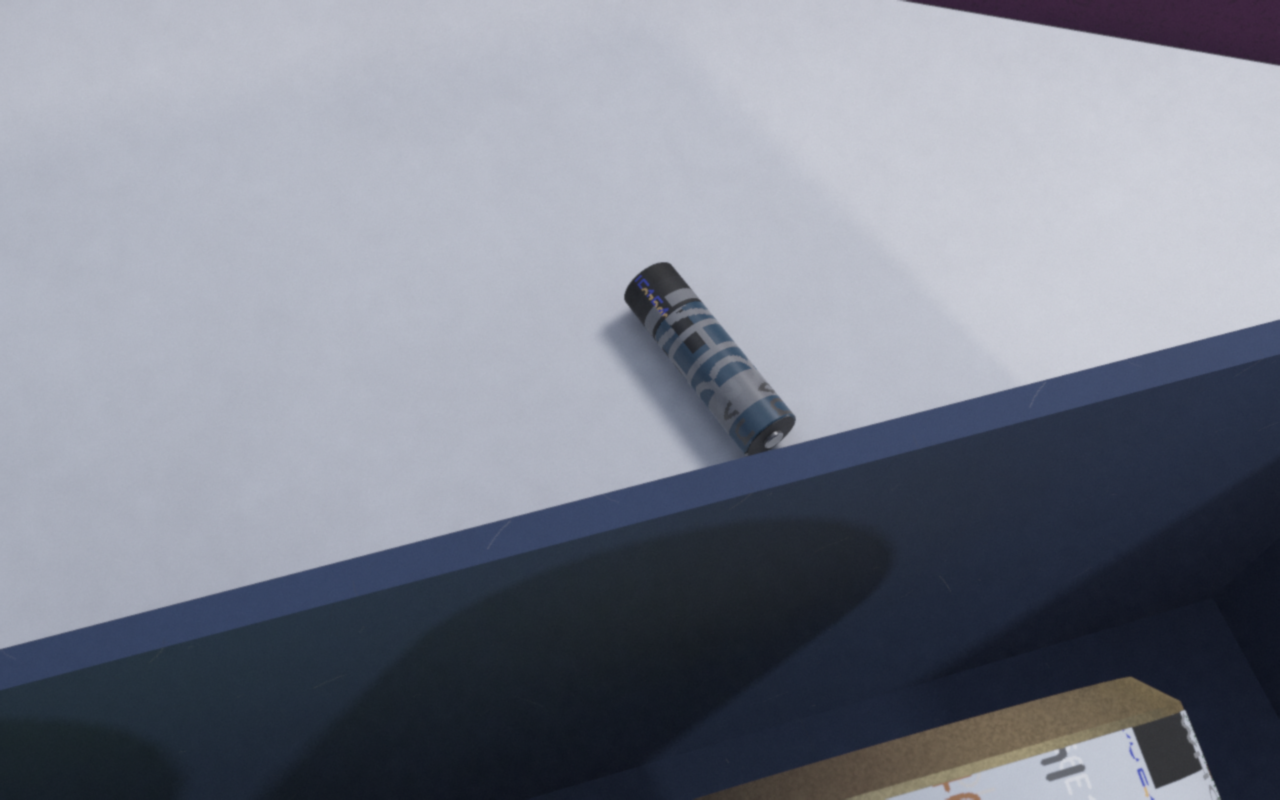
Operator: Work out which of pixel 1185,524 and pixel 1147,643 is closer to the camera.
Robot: pixel 1185,524
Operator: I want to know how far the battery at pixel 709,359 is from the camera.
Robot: roughly 0.291 meters
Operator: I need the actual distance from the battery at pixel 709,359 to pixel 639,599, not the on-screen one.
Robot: roughly 0.121 meters
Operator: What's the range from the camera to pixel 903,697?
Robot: roughly 0.264 meters
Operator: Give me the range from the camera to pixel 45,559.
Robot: roughly 0.279 meters
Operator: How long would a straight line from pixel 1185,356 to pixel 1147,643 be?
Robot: roughly 0.123 meters
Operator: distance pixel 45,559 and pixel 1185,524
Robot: roughly 0.230 meters
